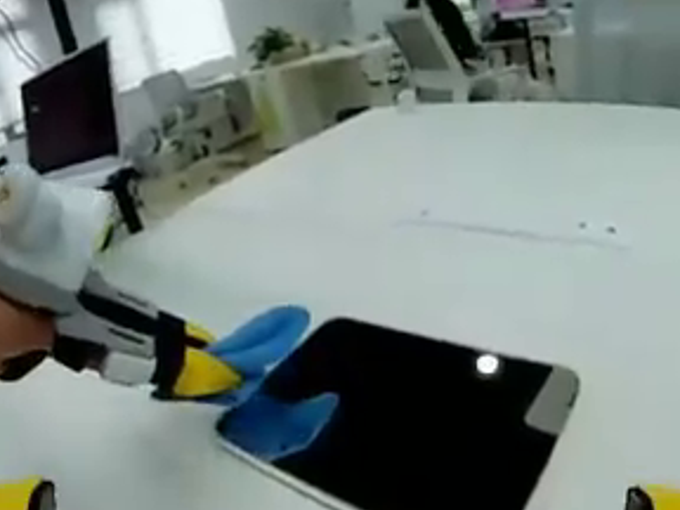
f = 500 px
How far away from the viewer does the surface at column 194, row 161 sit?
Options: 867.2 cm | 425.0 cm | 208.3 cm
425.0 cm

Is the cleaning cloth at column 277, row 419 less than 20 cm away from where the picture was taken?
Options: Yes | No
No

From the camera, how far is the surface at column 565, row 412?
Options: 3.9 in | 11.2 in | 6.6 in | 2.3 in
11.2 in

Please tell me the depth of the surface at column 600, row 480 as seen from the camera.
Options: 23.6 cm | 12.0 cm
23.6 cm

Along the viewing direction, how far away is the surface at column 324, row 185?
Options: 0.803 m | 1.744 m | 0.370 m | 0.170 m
0.803 m

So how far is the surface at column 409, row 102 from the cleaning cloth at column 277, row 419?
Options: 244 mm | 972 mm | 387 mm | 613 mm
972 mm

